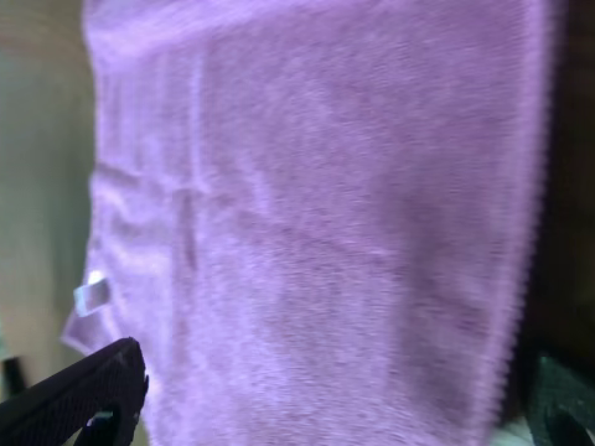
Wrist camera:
Query: Compared with the small white tag at [92, 295], is the cloth at [315, 181] further right or left in the photo?
Result: right
Query: hey, quick one: if someone slid the cloth at [315, 181] over to the small white tag at [92, 295], would it be getting closer to the camera or farther from it?
Result: farther
Query: Direction in the image for moving the small white tag at [92, 295] to the cloth at [315, 181]? Answer up or down.
Result: up
